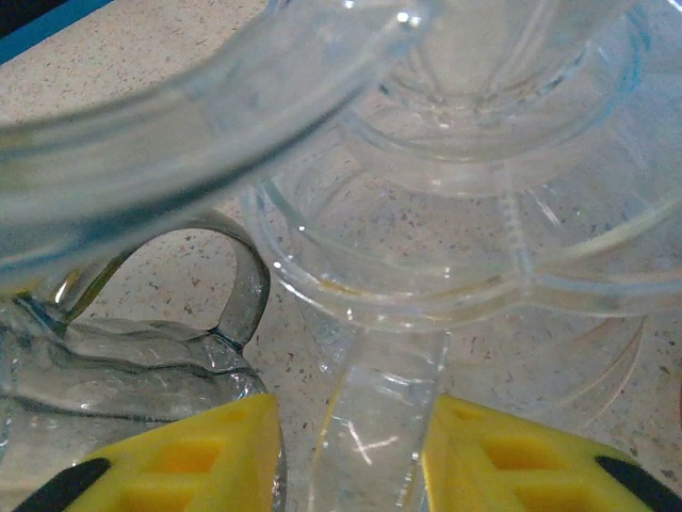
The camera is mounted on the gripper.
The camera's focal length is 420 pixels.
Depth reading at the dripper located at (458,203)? 0.173 m
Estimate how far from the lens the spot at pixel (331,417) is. 0.142 m
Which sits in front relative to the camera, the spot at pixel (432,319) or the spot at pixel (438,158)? The spot at pixel (432,319)
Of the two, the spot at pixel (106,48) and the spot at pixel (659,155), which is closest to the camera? The spot at pixel (659,155)
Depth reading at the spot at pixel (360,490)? 0.130 m
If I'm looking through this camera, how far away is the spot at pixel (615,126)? 0.175 m
